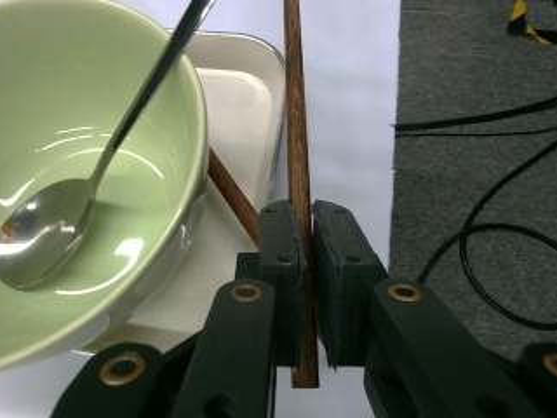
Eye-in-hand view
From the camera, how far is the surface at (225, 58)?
Roughly 7.4in.

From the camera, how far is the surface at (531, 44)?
Roughly 38.9in.

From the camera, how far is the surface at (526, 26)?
Roughly 39.7in.

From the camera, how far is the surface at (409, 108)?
Roughly 36.5in.

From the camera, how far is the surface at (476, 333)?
Roughly 28.7in.

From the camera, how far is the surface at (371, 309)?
Roughly 2.8in.

